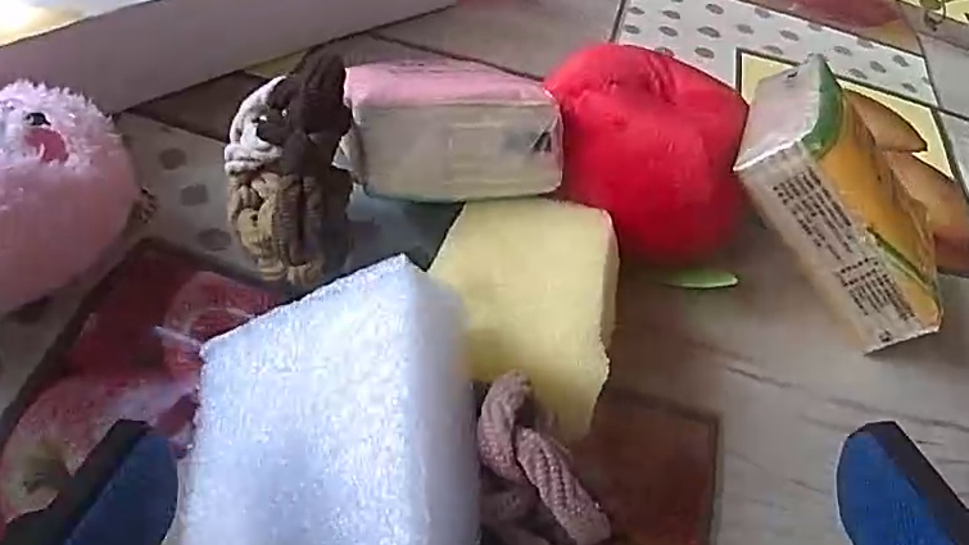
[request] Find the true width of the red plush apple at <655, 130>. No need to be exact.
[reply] 0.05 metres.
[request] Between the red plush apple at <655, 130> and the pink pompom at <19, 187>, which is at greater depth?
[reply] The red plush apple.
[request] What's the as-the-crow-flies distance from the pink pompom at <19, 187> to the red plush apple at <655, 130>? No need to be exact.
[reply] 0.16 metres.
